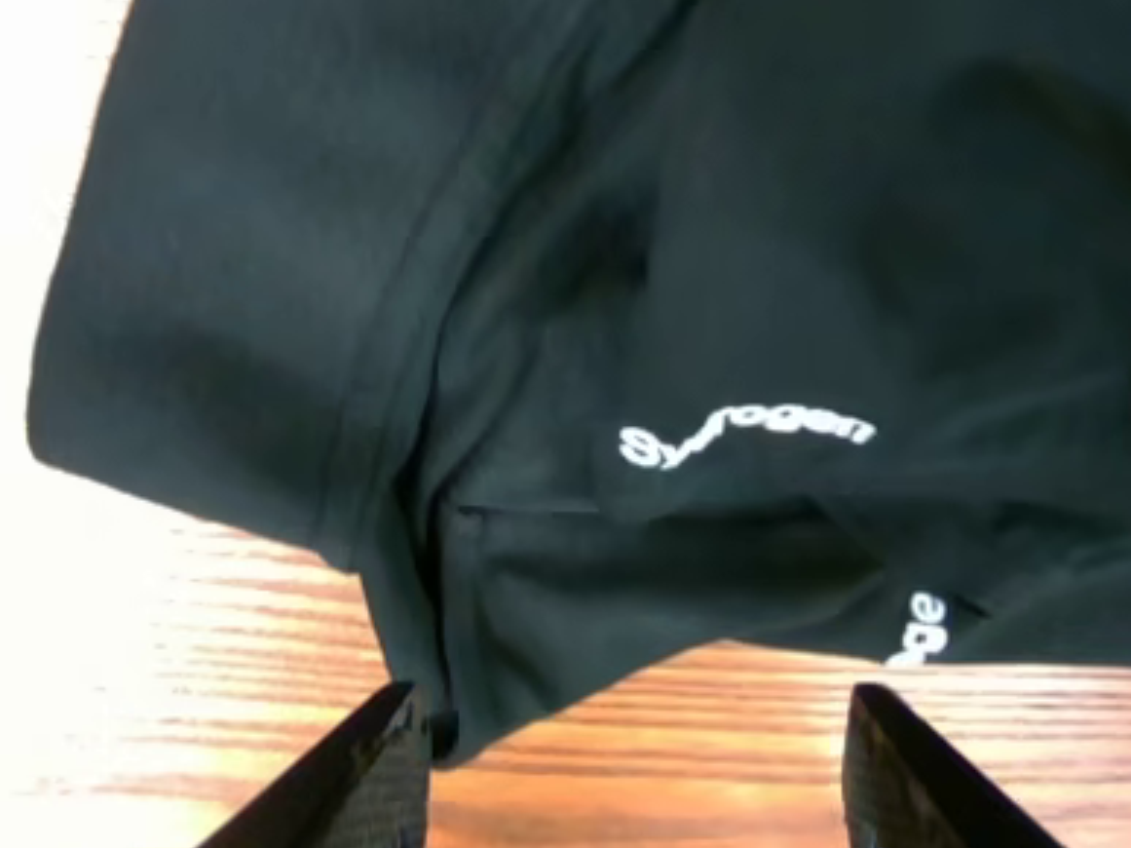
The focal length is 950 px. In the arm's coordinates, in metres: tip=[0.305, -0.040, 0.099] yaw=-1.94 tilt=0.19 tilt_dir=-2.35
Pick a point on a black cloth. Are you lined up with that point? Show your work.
Black cloth: pixel (872, 261)
Going straight down, the gripper lands at: (547, 279)
Offset right in the picture ≈ 0.070 m
Offset up in the picture ≈ 0.000 m
Picture right, in the arm's axes = (cos(yaw), sin(yaw)) = (cos(-1.94), sin(-1.94)) = (-0.361, -0.933)
Picture up, in the arm's axes = (-sin(yaw), cos(yaw)) = (0.933, -0.361)
Move = offset right · picture right + offset up · picture up = 0.070 · (-0.361, -0.933) + 0.000 · (0.933, -0.361) = (-0.025, -0.065) m
New position = tip + move = (0.305, -0.040) + (-0.025, -0.065) = (0.280, -0.105) m
Distance to move = √((-0.025)² + (-0.065)²) = 0.070 m
Lined up (within 0.02 m)? 0.070 ≥ 0.02, so no
